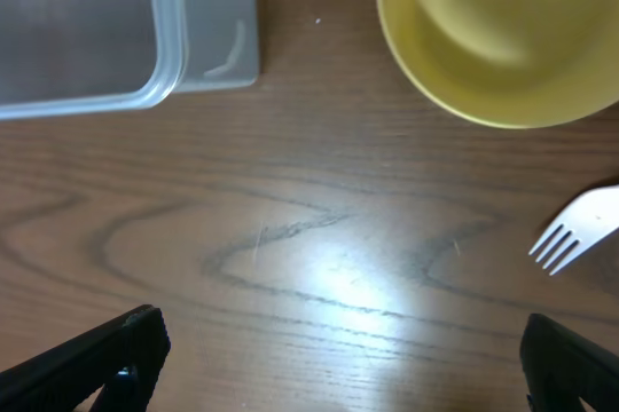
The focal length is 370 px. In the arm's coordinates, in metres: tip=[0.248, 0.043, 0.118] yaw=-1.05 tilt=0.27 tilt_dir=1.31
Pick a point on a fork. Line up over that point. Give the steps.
Fork: at (600, 211)
Going straight down, the gripper lands at: (382, 211)
Offset right in the picture: about 0.114 m
Offset up in the picture: about 0.007 m
Picture right, in the arm's axes = (cos(yaw), sin(yaw)) = (cos(-1.05), sin(-1.05)) = (0.498, -0.867)
Picture up, in the arm's axes = (-sin(yaw), cos(yaw)) = (0.867, 0.498)
Move = offset right * picture right + offset up * picture up = 0.114 * (0.498, -0.867) + 0.007 * (0.867, 0.498) = (0.063, -0.095) m
New position = tip + move = (0.248, 0.043) + (0.063, -0.095) = (0.311, -0.052) m
Length of the move = sqrt(0.063^2 + (-0.095)^2) = 0.114 m
Lined up before the move (within 0.02 m)? 0.114 >= 0.02, so no
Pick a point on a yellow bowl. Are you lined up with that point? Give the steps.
Yellow bowl: at (523, 63)
Going straight down, the gripper lands at: (382, 211)
Offset right in the picture: about 0.068 m
Offset up in the picture: about 0.081 m
Picture right, in the arm's axes = (cos(yaw), sin(yaw)) = (cos(-1.05), sin(-1.05)) = (0.498, -0.867)
Picture up, in the arm's axes = (-sin(yaw), cos(yaw)) = (0.867, 0.498)
Move = offset right * picture right + offset up * picture up = 0.068 * (0.498, -0.867) + 0.081 * (0.867, 0.498) = (0.104, -0.019) m
New position = tip + move = (0.248, 0.043) + (0.104, -0.019) = (0.352, 0.024) m
Length of the move = sqrt(0.104^2 + (-0.019)^2) = 0.106 m
Lined up (within 0.02 m)? 0.106 >= 0.02, so no
